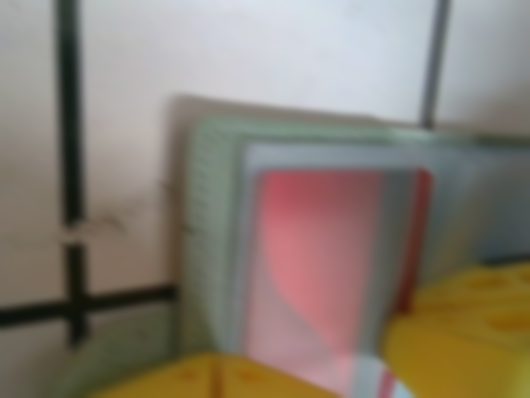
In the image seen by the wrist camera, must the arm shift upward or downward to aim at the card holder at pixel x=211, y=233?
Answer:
up
